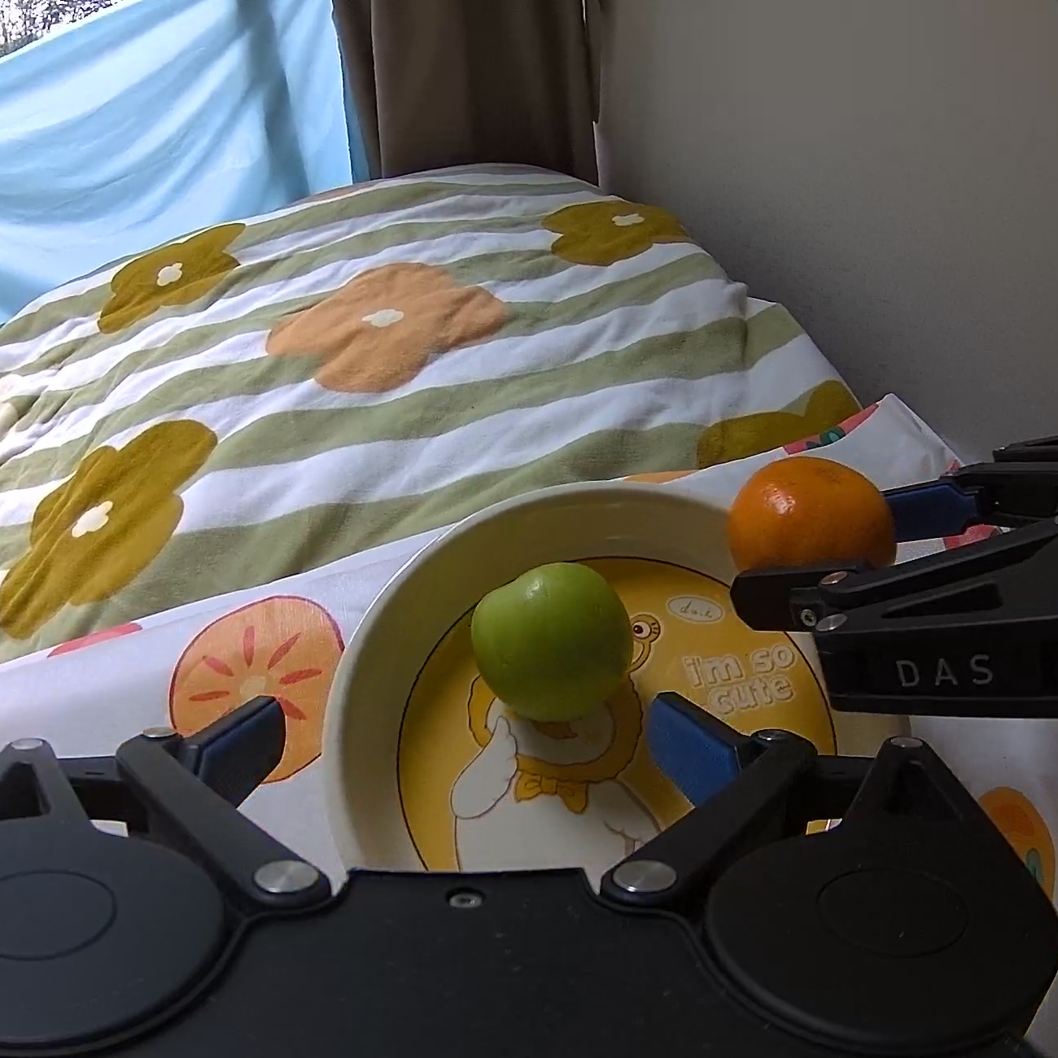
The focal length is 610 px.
Planning a pinch grasp on the green round fruit: how wide is it? Answer: 5.0 cm.
How far is the cream plate located at (437,780) away from the flowered quilt located at (320,380)? Answer: 52.8 cm.
Work out how far the green round fruit located at (550,637) is from the blue sheet located at (152,123). Answer: 140.0 cm.
